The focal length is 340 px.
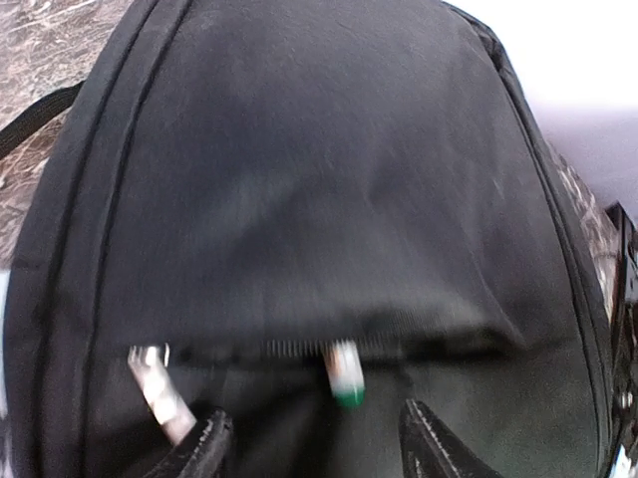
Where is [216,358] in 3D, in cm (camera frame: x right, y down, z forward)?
(-2.9, 3.7, 9.9)

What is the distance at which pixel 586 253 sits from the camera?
7.58 inches

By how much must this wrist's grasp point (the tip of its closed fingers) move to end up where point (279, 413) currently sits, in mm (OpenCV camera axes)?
(-13, 4, 12)

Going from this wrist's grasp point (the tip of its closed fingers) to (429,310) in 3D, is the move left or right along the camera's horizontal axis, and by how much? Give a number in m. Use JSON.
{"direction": "right", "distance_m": 0.035}

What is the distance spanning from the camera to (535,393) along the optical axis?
0.13 meters

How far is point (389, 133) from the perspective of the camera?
0.409 ft

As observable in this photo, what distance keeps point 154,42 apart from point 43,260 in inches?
3.79

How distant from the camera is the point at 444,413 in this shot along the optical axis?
0.405ft

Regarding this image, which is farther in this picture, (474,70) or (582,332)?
(474,70)

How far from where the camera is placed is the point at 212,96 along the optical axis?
110 mm

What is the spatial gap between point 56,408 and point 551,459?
0.698ft

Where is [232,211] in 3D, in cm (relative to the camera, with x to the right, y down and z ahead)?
(-2.2, -0.8, 9.7)

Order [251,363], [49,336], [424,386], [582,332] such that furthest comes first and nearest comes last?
[582,332], [424,386], [251,363], [49,336]

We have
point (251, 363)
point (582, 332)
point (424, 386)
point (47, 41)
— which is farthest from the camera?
point (47, 41)

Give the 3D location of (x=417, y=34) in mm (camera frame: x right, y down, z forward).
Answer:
(63, -122, 170)

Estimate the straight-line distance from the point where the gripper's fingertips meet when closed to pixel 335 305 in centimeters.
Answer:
3.6

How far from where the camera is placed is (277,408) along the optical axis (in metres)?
0.10

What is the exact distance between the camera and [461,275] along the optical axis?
0.12 metres

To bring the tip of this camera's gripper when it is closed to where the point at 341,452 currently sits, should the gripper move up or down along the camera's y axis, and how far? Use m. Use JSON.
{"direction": "down", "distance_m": 0.022}

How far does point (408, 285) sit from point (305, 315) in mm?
34

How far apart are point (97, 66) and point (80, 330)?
0.335 feet

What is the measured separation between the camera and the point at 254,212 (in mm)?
98

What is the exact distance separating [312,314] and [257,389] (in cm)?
3.5

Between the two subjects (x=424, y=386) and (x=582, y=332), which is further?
(x=582, y=332)

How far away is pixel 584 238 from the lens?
0.20m

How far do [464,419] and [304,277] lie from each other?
9.9 cm

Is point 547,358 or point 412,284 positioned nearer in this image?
point 412,284
